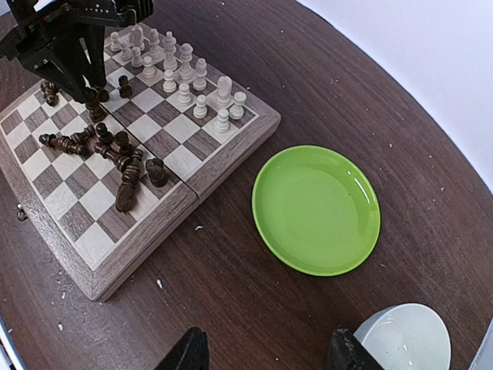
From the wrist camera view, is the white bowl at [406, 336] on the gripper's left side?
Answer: No
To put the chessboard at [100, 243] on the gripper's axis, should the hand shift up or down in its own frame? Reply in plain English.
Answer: You'd move down.
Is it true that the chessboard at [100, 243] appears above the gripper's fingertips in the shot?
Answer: Yes.
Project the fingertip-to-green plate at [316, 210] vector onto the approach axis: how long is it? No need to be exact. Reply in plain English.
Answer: 21 centimeters or so.
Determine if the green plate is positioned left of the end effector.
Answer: No
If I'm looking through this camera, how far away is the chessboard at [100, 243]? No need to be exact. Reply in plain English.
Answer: Approximately 22 centimeters.
